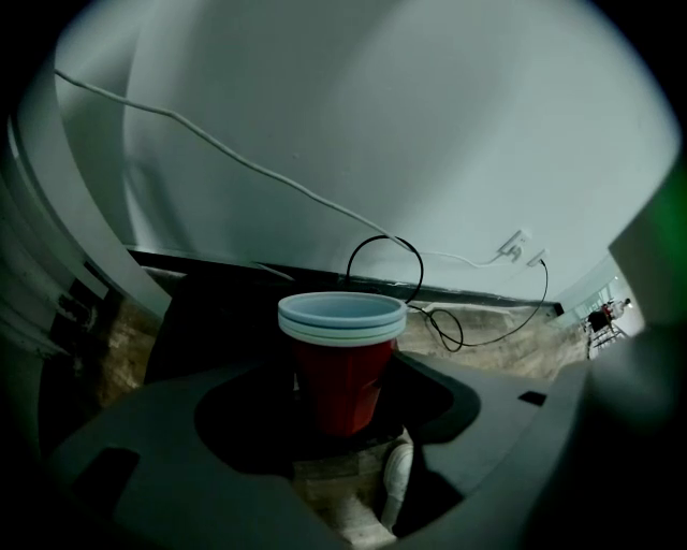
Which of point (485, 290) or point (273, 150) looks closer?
point (273, 150)

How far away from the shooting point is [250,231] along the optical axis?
31.8 centimetres

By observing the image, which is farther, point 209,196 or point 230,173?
point 209,196

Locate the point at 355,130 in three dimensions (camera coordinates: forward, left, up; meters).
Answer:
(0.179, -0.017, 0.197)

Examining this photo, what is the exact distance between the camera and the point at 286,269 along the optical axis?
42.1cm

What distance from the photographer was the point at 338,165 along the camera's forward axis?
8.71 inches

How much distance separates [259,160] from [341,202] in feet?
0.498

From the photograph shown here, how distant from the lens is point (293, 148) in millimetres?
195

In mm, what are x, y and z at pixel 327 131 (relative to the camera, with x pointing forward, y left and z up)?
(180, 21, 196)

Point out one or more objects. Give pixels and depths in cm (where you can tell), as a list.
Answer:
- white wall [376,129]: 17.7 cm
- black cable [433,316]

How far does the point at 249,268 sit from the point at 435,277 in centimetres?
55.6

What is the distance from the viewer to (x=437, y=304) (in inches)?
24.20

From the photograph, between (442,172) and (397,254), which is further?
(397,254)

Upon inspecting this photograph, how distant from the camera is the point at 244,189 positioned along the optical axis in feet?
0.792

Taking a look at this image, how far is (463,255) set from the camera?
0.397 metres

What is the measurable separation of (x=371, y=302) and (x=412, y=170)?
0.241 m

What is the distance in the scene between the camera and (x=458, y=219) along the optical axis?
0.302 meters

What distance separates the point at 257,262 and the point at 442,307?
71.6 centimetres
